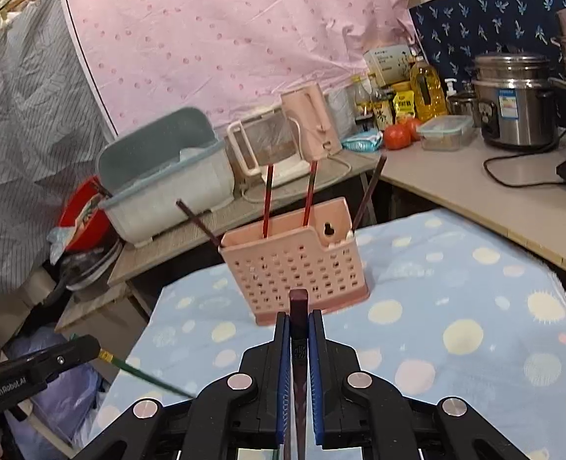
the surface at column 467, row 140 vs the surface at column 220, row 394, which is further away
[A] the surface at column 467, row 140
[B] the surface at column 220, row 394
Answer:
A
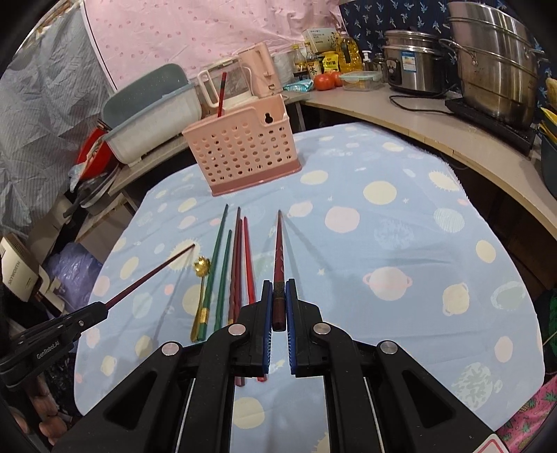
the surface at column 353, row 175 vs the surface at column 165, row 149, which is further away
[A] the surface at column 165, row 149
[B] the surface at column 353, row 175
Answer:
A
